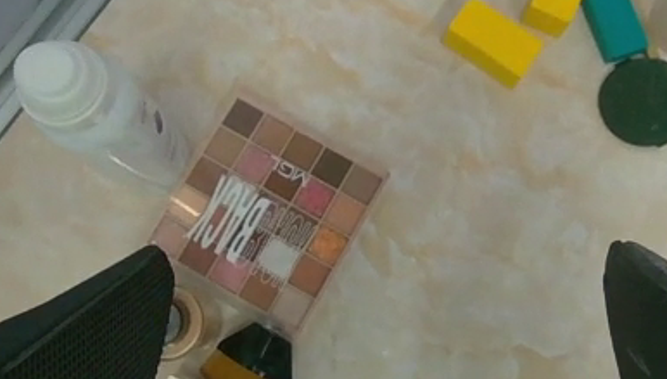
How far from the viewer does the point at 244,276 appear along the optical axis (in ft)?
1.34

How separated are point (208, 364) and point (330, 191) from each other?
0.11m

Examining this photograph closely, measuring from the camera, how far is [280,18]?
0.44 m

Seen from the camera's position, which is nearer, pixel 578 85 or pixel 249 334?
pixel 249 334

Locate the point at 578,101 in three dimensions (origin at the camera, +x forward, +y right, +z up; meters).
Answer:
(0.431, 0.145, 0.052)

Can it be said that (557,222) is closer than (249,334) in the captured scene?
No

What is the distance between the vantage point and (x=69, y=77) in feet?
0.92

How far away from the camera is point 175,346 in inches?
14.16

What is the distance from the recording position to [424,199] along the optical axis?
1.388ft

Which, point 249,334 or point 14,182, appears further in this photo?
point 14,182

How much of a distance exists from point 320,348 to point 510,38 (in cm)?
20.1

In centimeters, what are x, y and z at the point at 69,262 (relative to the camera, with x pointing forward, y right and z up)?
(42.0, -14.3, -3.9)

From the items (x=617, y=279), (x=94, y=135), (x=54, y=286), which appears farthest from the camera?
(x=54, y=286)

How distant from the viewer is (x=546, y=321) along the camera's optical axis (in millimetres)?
410

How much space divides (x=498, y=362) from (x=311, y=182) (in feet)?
0.47

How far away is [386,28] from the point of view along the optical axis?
441 millimetres

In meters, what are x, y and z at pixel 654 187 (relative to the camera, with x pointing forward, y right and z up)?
(0.422, 0.187, 0.001)

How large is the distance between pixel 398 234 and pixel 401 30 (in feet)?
0.40

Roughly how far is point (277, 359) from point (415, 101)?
0.538ft

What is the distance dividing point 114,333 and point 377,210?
0.31 meters

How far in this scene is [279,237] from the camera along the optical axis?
413 millimetres

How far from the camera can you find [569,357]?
407 mm

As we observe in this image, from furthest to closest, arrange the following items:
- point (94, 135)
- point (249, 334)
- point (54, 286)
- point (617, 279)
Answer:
point (54, 286) > point (249, 334) > point (94, 135) > point (617, 279)
